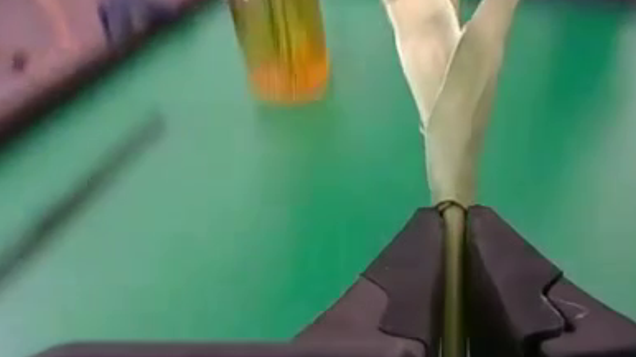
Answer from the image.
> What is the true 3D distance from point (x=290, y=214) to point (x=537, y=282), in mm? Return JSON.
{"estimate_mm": 241}
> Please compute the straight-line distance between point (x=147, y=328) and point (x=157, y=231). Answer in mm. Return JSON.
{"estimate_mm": 62}
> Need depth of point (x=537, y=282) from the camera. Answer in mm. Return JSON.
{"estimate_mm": 70}
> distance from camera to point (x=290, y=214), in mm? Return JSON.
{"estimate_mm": 307}
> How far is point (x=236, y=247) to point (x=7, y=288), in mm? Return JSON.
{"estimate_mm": 116}
